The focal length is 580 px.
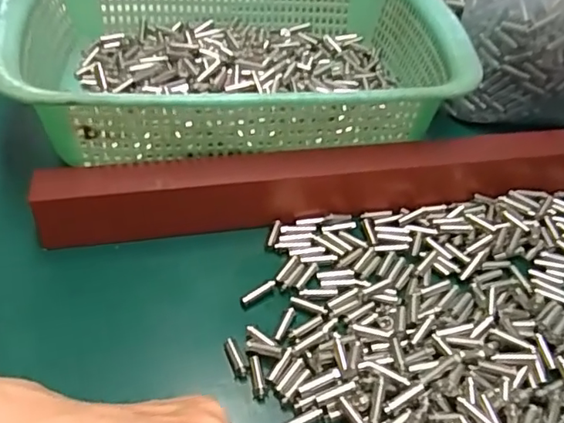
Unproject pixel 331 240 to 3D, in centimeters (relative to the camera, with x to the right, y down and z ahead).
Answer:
(3.0, 1.7, 34.3)

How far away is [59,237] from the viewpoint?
0.33 metres

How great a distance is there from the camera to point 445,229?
1.148ft

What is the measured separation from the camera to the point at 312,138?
36.3 centimetres

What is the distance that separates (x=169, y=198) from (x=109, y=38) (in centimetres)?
21.9

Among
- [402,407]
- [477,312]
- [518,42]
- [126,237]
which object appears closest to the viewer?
[402,407]

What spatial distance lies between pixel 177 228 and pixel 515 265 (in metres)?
0.20

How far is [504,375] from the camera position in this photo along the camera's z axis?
0.891 feet

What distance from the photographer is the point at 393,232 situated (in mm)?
350

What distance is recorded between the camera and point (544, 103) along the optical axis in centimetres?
41.1

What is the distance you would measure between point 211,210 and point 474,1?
0.788 ft

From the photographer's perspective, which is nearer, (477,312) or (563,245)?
(477,312)

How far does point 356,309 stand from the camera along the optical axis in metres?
0.31

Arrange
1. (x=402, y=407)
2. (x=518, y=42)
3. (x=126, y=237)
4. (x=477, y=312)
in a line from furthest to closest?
(x=518, y=42) > (x=126, y=237) > (x=477, y=312) > (x=402, y=407)

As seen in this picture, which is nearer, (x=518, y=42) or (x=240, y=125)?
(x=240, y=125)

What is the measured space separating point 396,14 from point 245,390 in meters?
0.34

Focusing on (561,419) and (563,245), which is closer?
(561,419)

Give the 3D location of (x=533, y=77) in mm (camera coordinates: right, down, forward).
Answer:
(175, -93, 394)

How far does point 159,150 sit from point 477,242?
0.20 meters

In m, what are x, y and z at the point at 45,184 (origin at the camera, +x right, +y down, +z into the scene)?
(-0.127, -0.014, 0.318)

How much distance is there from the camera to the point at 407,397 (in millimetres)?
258

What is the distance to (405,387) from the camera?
0.26 metres

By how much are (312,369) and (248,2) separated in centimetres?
33.9
